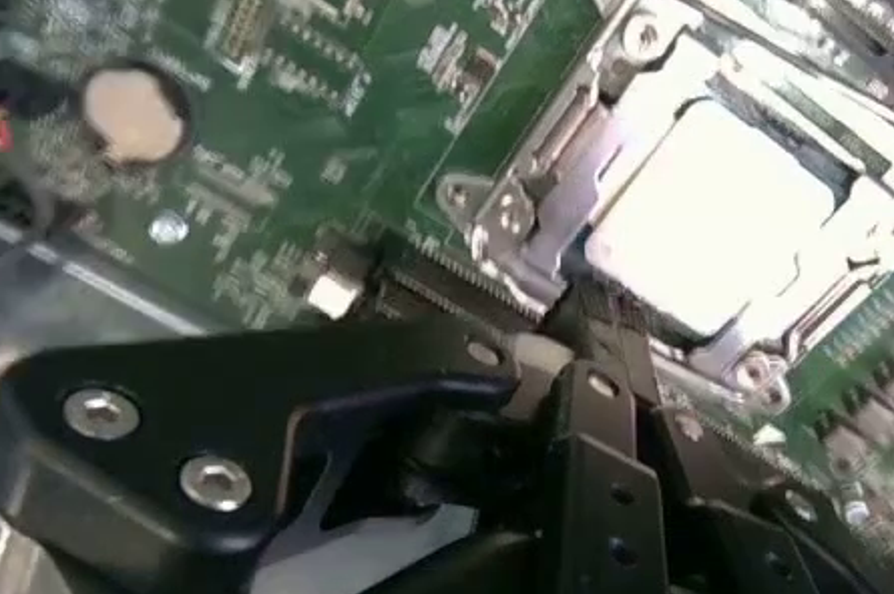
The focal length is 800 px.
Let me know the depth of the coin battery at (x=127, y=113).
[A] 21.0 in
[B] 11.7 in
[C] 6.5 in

C

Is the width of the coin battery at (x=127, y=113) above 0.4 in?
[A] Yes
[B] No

A

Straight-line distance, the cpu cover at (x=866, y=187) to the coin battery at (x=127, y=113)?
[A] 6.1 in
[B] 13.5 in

A

